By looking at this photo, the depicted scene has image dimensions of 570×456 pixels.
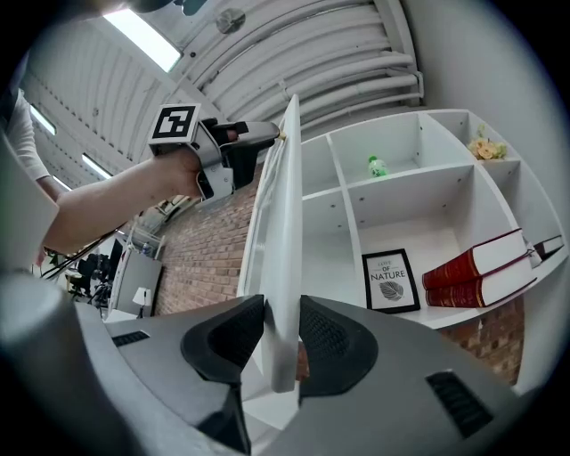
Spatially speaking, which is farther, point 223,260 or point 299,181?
point 223,260

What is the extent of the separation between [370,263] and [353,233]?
23.3 cm

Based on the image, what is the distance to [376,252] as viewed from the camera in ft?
1.342

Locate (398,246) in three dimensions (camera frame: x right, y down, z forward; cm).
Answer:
(39.4, 6.2, 37.4)

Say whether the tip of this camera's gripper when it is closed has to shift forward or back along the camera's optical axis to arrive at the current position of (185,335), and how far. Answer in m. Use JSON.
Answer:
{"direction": "back", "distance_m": 0.063}

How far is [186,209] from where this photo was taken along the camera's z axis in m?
2.110

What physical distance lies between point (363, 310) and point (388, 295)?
0.380 meters

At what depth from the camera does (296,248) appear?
0.113 metres

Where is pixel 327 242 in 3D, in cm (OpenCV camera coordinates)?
(17.2, 5.7, 50.8)

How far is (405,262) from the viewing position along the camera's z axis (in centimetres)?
33.4

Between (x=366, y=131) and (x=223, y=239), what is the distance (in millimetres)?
1135

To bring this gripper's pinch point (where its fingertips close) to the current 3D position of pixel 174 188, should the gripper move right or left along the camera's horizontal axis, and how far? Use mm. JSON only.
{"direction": "left", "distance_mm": 146}

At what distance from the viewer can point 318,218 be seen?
0.441 metres

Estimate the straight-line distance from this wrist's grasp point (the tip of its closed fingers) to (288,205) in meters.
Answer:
0.077

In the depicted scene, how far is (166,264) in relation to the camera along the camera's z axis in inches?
62.20

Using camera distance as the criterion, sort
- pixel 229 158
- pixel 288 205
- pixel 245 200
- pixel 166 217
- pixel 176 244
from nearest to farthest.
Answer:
pixel 288 205 → pixel 229 158 → pixel 245 200 → pixel 176 244 → pixel 166 217

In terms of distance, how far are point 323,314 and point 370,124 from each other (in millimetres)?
641

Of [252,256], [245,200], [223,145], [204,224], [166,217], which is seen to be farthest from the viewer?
[166,217]

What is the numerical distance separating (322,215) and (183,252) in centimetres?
169.1

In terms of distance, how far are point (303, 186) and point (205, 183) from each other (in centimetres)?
60.5

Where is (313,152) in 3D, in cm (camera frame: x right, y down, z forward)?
(13.2, -33.4, 54.2)

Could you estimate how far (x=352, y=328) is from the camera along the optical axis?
5.4 cm

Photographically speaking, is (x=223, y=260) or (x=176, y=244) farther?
(x=176, y=244)

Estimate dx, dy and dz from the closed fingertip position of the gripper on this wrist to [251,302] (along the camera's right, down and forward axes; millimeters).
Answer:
(-17, 4, -12)

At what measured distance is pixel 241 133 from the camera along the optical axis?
165mm

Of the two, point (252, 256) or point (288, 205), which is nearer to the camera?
point (288, 205)

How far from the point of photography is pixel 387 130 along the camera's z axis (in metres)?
0.388
